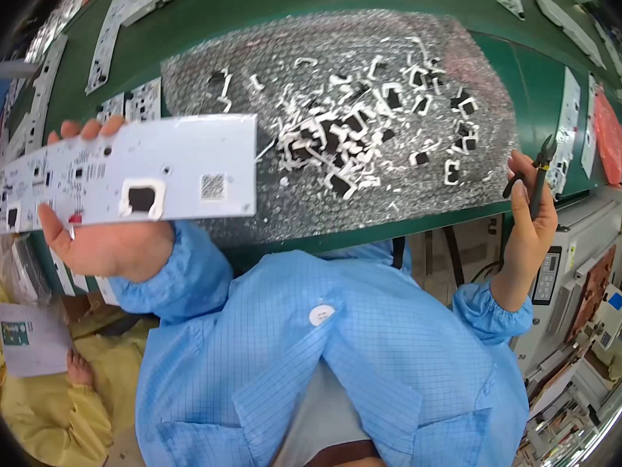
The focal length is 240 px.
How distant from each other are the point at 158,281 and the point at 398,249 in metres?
0.353

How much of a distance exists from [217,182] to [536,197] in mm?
295

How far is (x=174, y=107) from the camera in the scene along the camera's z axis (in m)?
0.247

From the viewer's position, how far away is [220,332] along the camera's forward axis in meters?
0.185

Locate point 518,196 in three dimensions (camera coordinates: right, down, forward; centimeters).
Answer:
(21.5, -3.9, 17.6)

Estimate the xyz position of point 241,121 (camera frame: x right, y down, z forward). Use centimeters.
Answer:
(-5.1, -8.1, 15.5)

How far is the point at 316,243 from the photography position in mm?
316

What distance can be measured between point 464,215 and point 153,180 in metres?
0.360

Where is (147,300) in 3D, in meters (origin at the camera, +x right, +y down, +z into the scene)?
(-0.131, 0.053, 0.153)

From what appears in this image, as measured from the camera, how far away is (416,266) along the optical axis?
0.957m

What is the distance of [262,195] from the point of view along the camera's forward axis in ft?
0.969

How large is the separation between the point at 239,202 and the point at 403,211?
0.709 ft

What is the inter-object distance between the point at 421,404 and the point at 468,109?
0.345m

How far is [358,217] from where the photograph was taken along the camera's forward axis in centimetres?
29.9

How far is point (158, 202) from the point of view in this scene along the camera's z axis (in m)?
0.138

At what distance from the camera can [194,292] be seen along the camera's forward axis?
205 millimetres

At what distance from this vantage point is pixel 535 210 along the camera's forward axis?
0.163 metres
